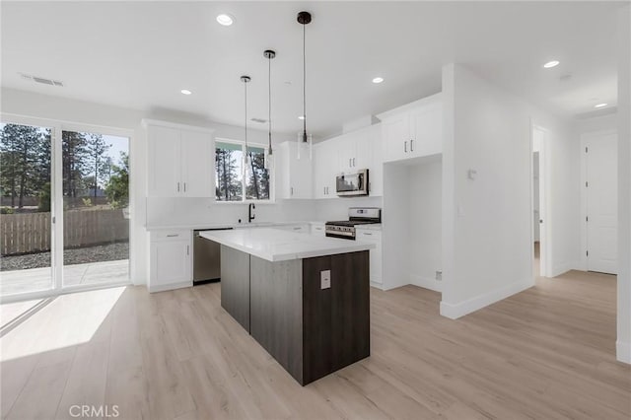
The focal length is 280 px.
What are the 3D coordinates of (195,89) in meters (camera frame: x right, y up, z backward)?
(-1.59, 1.60, -3.76)

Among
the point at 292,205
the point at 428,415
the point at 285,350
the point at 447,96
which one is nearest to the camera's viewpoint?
the point at 428,415

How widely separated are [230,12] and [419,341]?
10.7 ft

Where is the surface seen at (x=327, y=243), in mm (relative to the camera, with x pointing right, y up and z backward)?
(101, -270, -2316)

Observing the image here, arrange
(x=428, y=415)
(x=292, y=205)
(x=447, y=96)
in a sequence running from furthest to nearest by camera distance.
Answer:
(x=292, y=205) > (x=447, y=96) > (x=428, y=415)

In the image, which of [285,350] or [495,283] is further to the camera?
[495,283]

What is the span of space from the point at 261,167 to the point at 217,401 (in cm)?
459

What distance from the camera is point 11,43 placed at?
8.75 feet

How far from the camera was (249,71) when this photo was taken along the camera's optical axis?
128 inches

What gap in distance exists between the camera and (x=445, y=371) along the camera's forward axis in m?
2.15

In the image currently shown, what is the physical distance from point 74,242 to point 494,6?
5747mm

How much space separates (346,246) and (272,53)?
6.86ft

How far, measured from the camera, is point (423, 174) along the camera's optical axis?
4348mm

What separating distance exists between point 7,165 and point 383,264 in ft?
17.5

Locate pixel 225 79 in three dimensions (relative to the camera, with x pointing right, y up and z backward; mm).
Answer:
(-1101, 1594, -3465)

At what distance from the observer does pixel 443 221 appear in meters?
3.25

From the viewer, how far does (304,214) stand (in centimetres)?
635

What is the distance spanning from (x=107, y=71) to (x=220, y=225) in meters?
2.55

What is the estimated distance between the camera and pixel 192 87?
3701 mm

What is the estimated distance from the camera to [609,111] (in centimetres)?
481

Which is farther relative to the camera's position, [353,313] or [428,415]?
[353,313]

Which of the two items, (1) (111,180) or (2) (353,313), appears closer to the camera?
(2) (353,313)

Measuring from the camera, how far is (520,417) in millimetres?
1668
